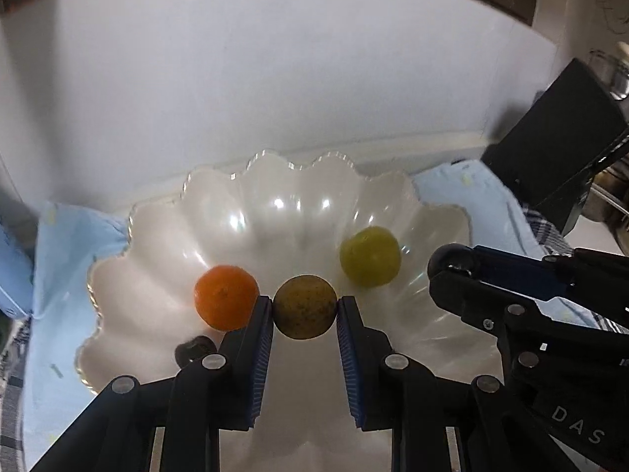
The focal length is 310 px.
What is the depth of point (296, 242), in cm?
27.0
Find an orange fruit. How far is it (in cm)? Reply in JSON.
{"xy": [226, 295], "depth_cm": 19.4}
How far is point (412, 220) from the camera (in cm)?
24.9
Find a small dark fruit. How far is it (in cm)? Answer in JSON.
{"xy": [193, 347], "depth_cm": 17.6}
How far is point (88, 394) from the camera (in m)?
0.159
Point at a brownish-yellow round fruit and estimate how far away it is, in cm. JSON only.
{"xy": [306, 306], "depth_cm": 11.3}
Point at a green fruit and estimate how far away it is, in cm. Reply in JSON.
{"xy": [369, 256], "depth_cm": 22.1}
